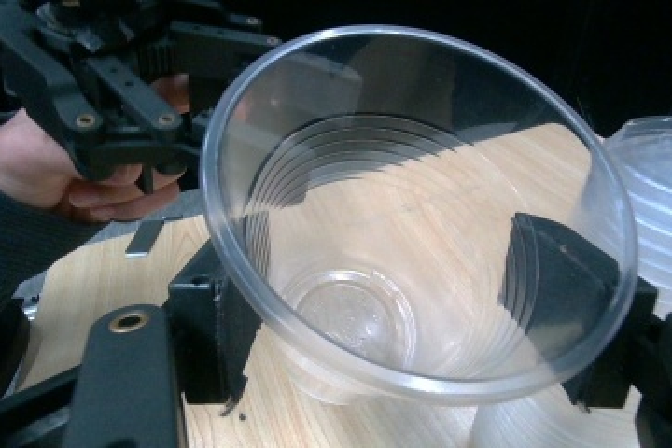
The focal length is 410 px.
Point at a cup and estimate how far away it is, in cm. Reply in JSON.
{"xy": [394, 157], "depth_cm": 12.4}
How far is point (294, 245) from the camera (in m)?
0.14
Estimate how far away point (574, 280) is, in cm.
7.8
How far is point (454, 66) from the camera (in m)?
0.10
